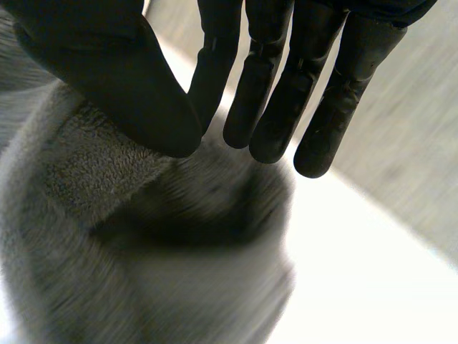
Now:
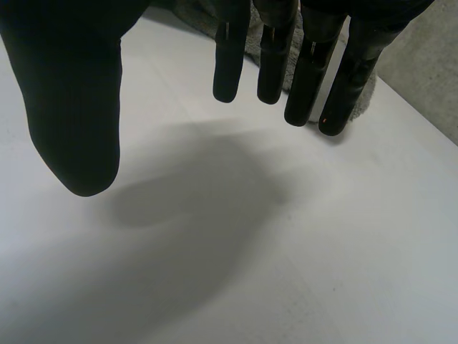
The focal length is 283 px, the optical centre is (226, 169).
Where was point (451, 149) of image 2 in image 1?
[375, 212]
